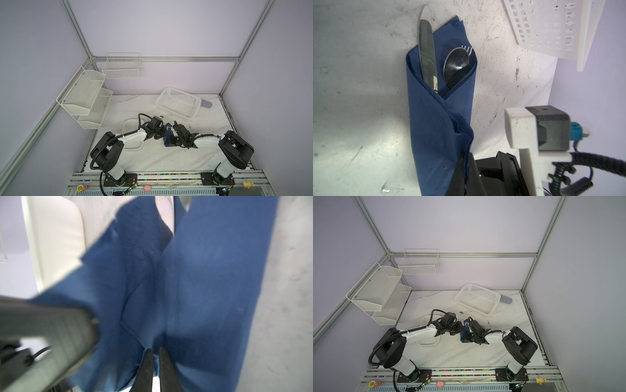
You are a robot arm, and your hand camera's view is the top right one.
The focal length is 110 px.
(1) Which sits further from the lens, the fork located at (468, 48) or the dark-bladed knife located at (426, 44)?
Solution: the fork
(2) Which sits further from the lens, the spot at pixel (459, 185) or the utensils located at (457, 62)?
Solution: the utensils located at (457, 62)
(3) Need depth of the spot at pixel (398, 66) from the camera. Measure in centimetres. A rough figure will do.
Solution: about 10 cm
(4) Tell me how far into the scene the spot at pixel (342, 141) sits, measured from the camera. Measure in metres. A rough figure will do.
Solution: about 0.09 m
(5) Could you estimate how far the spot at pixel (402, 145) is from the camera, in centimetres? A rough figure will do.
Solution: about 12 cm
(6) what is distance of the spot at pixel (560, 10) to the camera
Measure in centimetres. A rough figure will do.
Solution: about 13 cm
